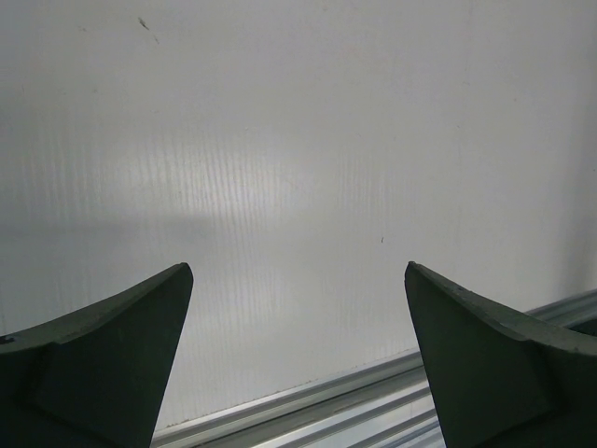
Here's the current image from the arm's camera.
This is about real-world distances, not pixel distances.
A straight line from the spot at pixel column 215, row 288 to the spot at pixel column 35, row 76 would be 6.7 inches long.
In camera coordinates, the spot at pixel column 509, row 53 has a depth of 14.7 inches.
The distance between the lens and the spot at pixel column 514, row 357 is 2.8 inches.
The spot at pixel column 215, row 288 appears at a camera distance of 10.6 inches.
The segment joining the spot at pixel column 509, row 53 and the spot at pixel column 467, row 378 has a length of 16.2 inches.
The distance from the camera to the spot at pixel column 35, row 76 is 8.0 inches.
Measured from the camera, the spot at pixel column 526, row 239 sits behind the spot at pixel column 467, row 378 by 13.4 inches.
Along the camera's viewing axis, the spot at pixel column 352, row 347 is 13.2 inches out.
